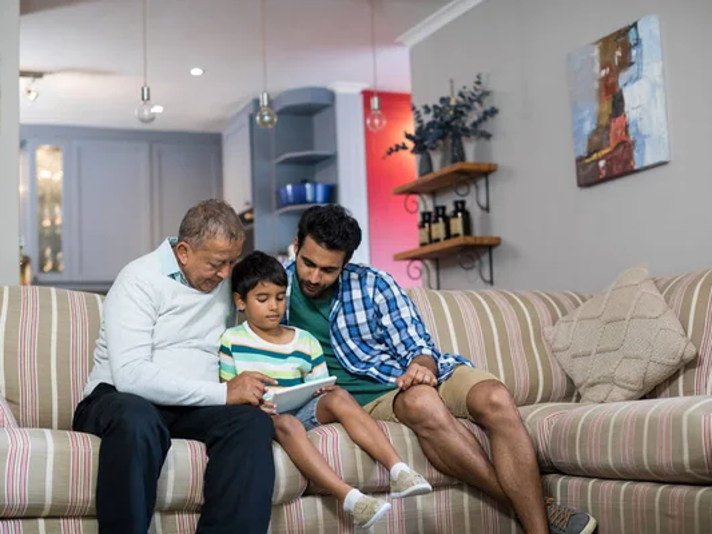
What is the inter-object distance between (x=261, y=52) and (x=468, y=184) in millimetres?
1844

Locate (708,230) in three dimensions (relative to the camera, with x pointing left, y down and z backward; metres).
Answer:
(-1.36, -0.14, -3.76)

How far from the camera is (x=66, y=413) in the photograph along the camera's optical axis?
9.09ft

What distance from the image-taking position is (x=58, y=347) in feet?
9.28

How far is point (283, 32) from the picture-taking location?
5.99 m

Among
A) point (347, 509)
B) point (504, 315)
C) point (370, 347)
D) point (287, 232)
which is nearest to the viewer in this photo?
point (347, 509)

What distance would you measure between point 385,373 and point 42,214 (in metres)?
5.93

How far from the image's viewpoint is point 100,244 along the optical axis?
812 centimetres

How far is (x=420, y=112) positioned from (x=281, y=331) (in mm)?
3265

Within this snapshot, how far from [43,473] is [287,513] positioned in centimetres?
60

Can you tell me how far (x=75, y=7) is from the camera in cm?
544

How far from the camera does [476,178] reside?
531 cm

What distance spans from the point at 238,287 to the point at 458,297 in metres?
1.05

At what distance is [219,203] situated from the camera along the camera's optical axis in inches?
101

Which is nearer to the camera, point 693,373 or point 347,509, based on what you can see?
point 347,509

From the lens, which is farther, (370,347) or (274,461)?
(370,347)

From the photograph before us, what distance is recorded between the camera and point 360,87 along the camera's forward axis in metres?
7.25

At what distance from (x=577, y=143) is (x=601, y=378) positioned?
1637 mm

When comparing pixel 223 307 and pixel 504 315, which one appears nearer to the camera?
pixel 223 307

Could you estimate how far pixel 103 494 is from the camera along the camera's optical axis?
2131 mm

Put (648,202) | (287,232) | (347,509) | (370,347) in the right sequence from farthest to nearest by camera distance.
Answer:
(287,232)
(648,202)
(370,347)
(347,509)

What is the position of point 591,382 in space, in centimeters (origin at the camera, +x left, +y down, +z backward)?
(-76, 37, -316)

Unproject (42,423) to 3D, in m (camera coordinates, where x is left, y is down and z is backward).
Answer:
(0.88, 0.44, -2.75)
